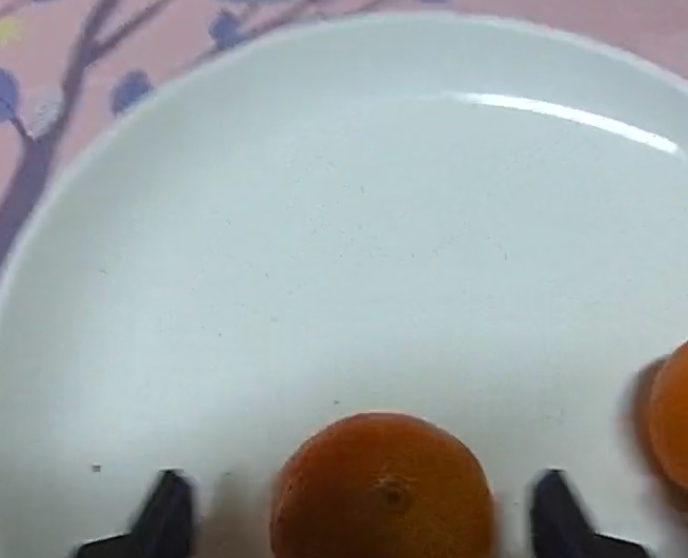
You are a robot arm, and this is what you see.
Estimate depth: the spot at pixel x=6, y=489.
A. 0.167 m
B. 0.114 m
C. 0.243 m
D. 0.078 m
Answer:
B
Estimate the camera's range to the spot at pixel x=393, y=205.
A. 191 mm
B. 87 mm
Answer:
A
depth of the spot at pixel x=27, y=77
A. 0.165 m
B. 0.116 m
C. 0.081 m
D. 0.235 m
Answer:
D
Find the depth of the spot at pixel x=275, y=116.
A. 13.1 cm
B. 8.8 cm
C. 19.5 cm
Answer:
C
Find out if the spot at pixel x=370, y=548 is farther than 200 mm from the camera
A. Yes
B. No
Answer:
B
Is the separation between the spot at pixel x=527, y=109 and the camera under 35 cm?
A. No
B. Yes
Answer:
B
